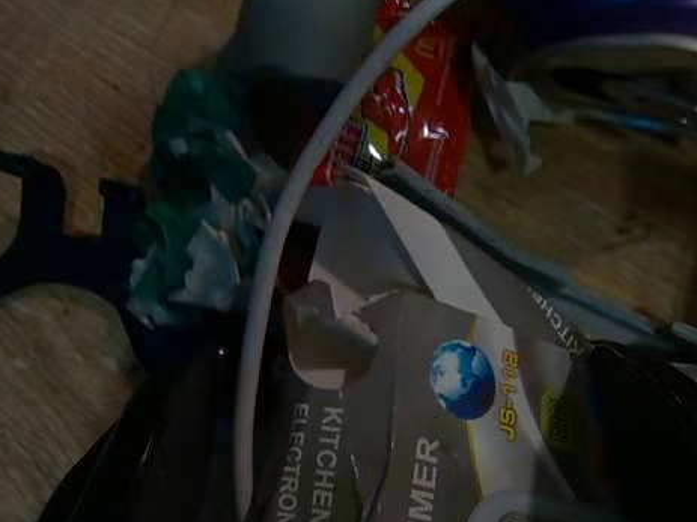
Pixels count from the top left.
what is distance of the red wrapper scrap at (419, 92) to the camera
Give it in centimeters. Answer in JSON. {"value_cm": 12.4}
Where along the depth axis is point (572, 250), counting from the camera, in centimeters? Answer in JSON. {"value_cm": 12.7}
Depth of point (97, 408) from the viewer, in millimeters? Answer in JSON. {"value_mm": 115}
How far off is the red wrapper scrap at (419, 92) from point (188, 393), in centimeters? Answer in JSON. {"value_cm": 7.4}
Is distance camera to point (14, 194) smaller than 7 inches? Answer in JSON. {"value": true}
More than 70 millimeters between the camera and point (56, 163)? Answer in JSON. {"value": true}
